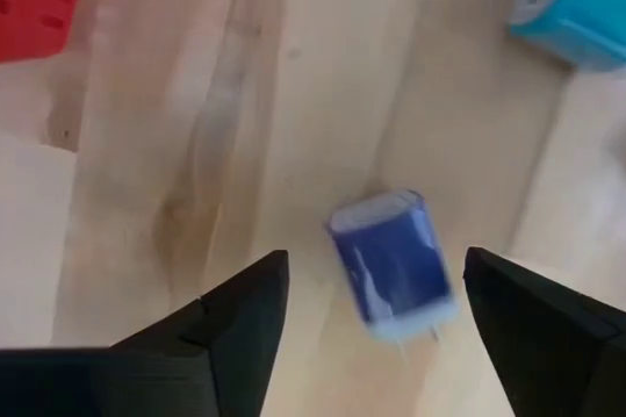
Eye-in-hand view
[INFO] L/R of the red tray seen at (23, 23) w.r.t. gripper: left
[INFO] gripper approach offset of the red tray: 0.011 m
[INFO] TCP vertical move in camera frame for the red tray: up
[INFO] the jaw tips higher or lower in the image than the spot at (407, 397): higher
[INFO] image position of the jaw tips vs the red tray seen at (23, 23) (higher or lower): lower
